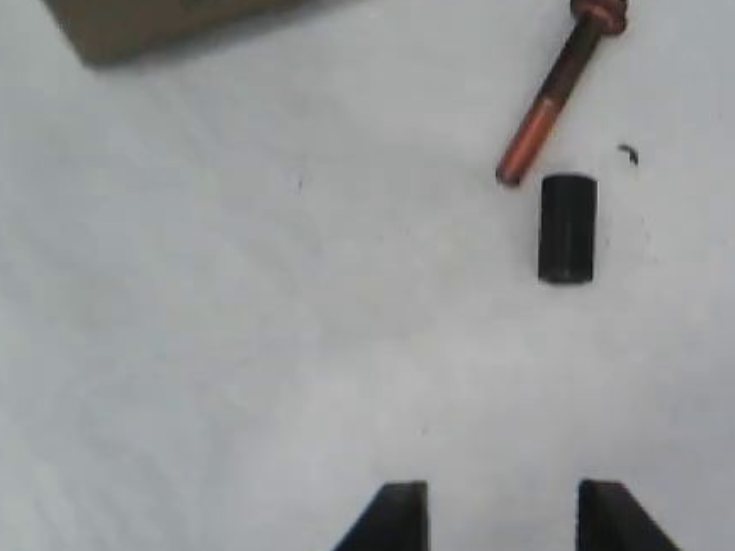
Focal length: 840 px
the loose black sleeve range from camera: 25.2 cm
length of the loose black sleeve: 3.3 cm
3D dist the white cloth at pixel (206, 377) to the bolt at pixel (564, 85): 13.8 cm
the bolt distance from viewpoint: 25.9 cm
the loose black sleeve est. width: 1.7 cm
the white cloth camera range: 23.7 cm
